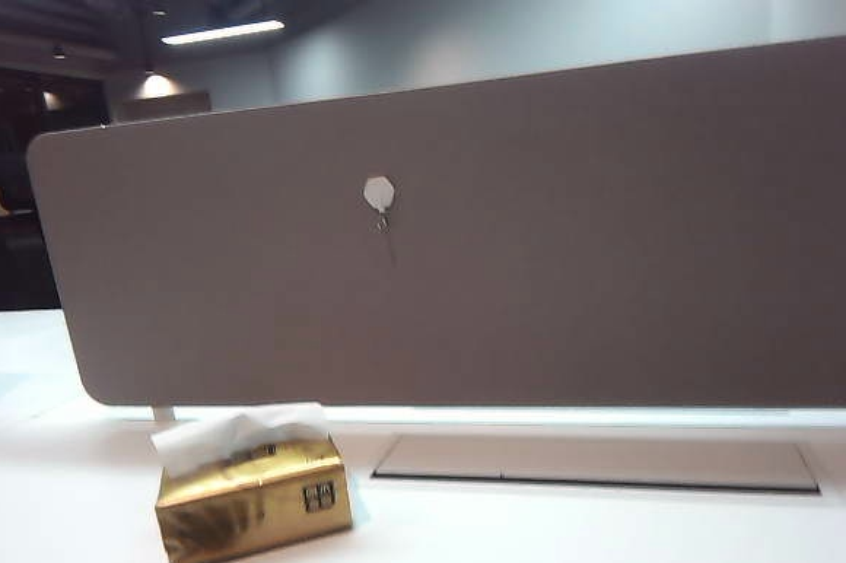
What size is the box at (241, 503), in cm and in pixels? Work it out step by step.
Actual size ≈ 13.3 cm
Opposite edges: (160, 525), (344, 476)
Size in pixels = √((344 − 160)² + (525 − 476)²) = 190 px
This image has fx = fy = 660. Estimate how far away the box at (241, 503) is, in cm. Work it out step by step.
Distance = focal length × actual size ÷ size in pixels = 660 × 13.3 ÷ 190 = 46.2 cm
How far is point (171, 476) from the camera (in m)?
0.498
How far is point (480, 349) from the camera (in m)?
0.676
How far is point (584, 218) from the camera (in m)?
0.611
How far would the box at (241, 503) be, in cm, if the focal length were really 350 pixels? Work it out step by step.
Distance = focal length × actual size ÷ size in pixels = 350 × 13.3 ÷ 190 = 24.5 cm
